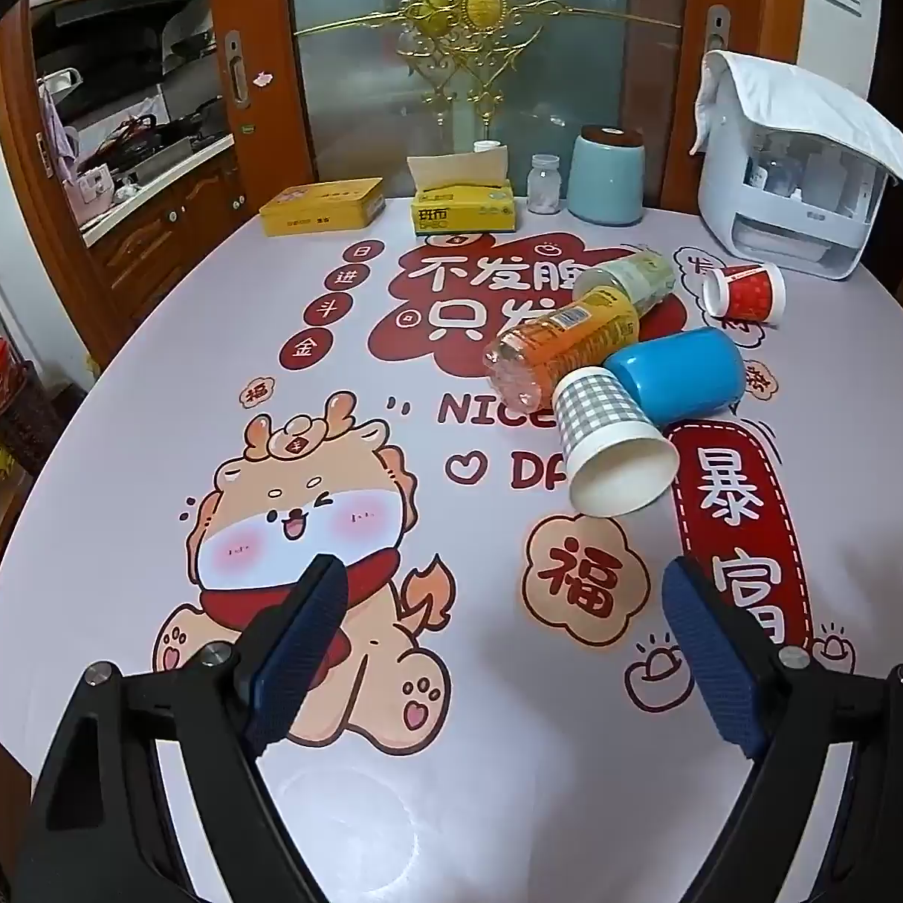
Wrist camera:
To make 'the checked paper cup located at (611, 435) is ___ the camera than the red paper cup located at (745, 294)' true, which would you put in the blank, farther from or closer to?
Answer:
closer to
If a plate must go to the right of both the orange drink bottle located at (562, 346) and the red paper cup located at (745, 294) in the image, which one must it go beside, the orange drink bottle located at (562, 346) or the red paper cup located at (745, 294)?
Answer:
the red paper cup
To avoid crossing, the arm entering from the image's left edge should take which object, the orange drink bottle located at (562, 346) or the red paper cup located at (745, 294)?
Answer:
the orange drink bottle
